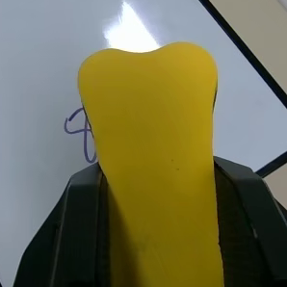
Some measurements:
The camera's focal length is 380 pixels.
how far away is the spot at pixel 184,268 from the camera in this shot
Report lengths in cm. 8.8 cm.
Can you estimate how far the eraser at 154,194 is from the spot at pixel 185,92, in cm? 2.6 cm.
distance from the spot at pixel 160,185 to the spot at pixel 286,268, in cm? 3.4 cm.
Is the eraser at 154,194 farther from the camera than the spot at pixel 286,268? Yes.
